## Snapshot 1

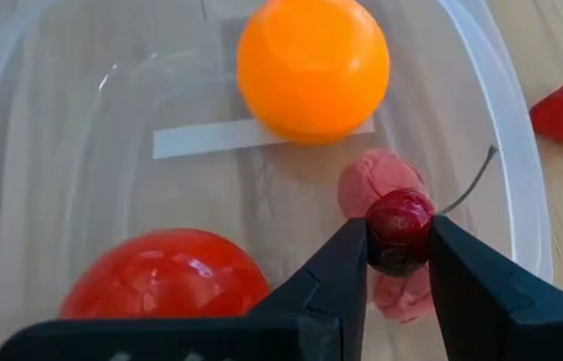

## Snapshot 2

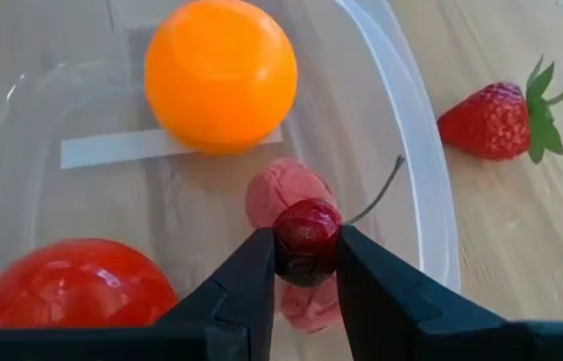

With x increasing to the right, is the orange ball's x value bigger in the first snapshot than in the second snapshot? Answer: yes
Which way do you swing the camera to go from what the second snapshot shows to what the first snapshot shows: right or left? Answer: left
